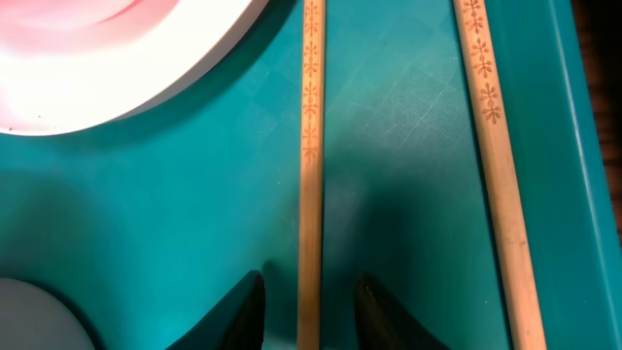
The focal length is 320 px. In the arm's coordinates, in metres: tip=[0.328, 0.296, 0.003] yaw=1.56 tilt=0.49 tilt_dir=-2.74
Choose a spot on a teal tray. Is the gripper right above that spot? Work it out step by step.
Teal tray: at (150, 203)
Where the gripper would land: (311, 283)
Offset right in the image ~ -0.063 m
Offset up in the image ~ 0.023 m
Image right, in the arm's axes = (cos(yaw), sin(yaw)) = (cos(1.56), sin(1.56)) = (0.011, 1.000)
Image up, in the arm's axes = (-sin(yaw), cos(yaw)) = (-1.000, 0.011)
Move = offset right * image right + offset up * image up = -0.063 * (0.011, 1.000) + 0.023 * (-1.000, 0.011) = (-0.024, -0.063) m
Target = tip + move = (0.328, 0.296) + (-0.024, -0.063) = (0.304, 0.233) m
Length of the move = sqrt((-0.024)**2 + (-0.063)**2) = 0.067 m
Lined up (within 0.02 m)? 0.067 >= 0.02, so no
